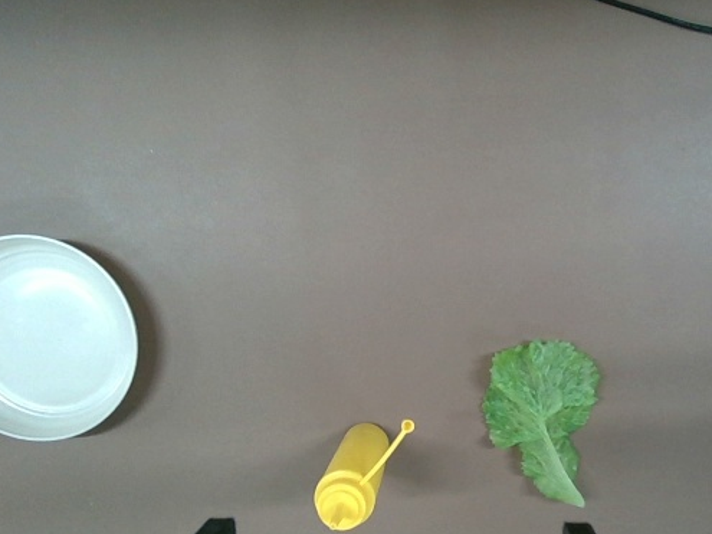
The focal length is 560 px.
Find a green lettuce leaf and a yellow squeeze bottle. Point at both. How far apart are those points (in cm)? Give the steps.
Green lettuce leaf: at (541, 396), depth ≈ 54.8 cm
Yellow squeeze bottle: at (348, 485), depth ≈ 42.4 cm
Difference across the image ≈ 17.8 cm
Depth difference = 54.8 - 42.4 = 12.4 cm
Distance = sqrt(difference across the image^2 + depth difference^2) = sqrt(17.8^2 + 12.4^2) = 21.7 cm
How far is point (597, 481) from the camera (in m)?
0.58
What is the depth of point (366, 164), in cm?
53.5
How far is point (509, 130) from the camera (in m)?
0.53
